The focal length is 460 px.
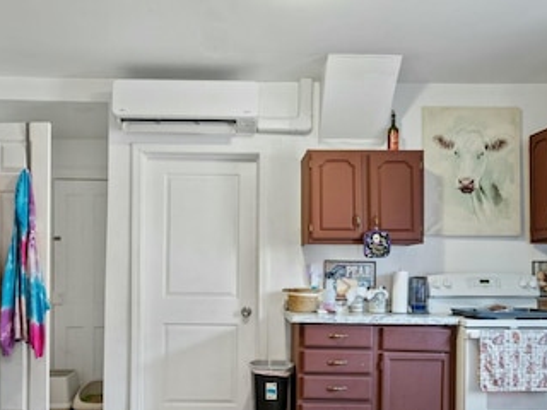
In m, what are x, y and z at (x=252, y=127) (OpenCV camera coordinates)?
(-0.16, -0.52, 3.21)

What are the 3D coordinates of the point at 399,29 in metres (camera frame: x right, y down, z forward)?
(0.68, -0.94, 2.67)

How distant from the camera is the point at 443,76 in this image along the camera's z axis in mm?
3294

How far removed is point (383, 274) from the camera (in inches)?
126

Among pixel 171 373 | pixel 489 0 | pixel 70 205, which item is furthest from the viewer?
pixel 70 205

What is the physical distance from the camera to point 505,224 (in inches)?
128

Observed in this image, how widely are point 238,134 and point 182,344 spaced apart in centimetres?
154

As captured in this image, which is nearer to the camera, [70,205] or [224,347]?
[224,347]

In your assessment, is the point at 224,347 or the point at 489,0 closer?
the point at 489,0

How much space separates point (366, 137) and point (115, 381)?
2426mm

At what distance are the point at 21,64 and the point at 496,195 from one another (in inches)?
129

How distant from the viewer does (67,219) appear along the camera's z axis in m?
3.83

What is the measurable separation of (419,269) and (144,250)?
6.39 ft

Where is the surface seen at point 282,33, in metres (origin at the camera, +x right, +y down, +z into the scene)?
(0.04, -0.94, 2.67)

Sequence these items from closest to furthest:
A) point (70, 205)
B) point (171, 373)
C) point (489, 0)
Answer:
point (489, 0) < point (171, 373) < point (70, 205)

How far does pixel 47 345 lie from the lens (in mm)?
2720

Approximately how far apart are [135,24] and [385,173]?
1.72m

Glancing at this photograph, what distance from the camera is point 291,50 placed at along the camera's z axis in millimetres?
2860

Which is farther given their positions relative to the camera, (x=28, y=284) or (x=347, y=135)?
(x=347, y=135)

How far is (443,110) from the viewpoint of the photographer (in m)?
3.38

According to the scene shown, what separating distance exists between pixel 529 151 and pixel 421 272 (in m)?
1.12

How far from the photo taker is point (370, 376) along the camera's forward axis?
2602mm

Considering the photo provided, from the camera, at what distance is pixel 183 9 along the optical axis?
2426mm
